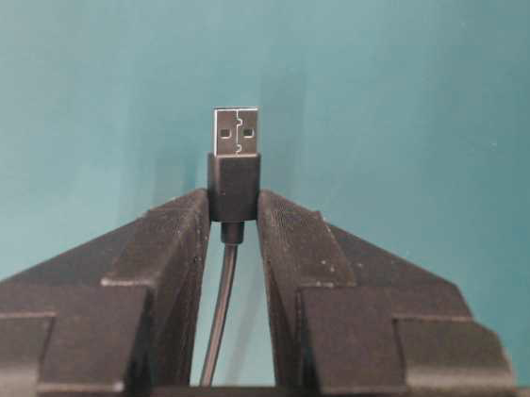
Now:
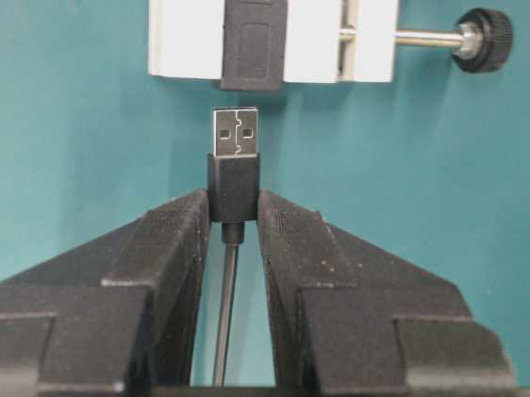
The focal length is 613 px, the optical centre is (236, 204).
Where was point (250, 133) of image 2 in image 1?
moved
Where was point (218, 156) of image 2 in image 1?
moved
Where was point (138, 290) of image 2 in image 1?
on the gripper
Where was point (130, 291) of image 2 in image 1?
on the gripper
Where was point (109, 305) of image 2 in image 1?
on the gripper
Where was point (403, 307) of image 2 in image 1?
on the gripper
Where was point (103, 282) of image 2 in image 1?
on the gripper
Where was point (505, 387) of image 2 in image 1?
on the gripper
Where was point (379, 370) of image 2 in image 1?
on the gripper
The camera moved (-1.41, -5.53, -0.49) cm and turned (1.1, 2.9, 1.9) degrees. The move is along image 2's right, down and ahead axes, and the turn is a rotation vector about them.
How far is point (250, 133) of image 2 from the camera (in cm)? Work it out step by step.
Match in image 1: it moved, so can't triangulate
Depth ~ 16.5 cm
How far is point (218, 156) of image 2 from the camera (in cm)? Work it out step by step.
Match in image 1: it moved, so can't triangulate
Depth ~ 16.4 cm
